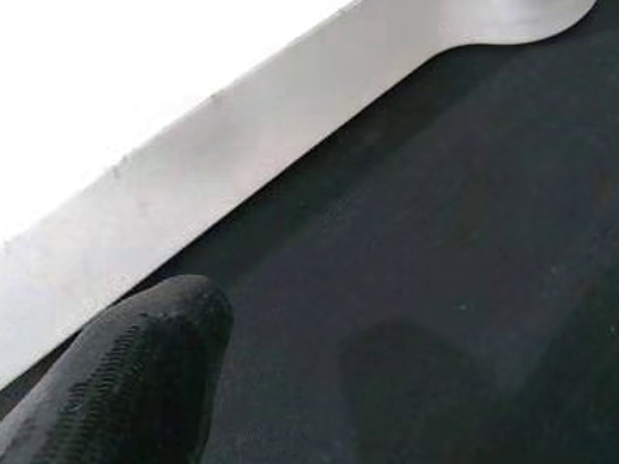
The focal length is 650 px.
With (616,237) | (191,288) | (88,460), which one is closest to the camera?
(88,460)

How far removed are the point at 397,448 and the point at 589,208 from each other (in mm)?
73

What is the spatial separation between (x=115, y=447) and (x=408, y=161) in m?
0.116

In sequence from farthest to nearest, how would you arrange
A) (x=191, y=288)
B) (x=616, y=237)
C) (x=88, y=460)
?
(x=616, y=237) > (x=191, y=288) > (x=88, y=460)

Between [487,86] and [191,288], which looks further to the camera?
[487,86]

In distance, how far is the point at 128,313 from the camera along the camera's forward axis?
3.27 inches

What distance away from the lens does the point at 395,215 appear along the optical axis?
0.159m

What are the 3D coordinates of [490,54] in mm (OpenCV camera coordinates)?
(53, -52, 184)

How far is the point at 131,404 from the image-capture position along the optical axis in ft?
0.232

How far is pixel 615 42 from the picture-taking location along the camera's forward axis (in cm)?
17.8

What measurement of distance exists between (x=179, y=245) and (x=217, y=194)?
1.5cm

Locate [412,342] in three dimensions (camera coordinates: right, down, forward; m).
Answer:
(0.023, 0.024, 0.141)

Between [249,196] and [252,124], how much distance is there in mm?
25

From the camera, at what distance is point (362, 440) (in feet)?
0.431

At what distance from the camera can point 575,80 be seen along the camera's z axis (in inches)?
6.82

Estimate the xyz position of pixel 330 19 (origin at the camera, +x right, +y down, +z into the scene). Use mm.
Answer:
(5, -46, 141)

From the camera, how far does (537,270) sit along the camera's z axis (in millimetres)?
144

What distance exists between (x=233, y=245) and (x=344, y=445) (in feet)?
0.179

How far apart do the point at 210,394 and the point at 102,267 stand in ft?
0.188

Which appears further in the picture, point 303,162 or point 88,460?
point 303,162

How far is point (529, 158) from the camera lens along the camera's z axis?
6.36 inches

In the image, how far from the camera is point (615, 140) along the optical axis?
160 millimetres
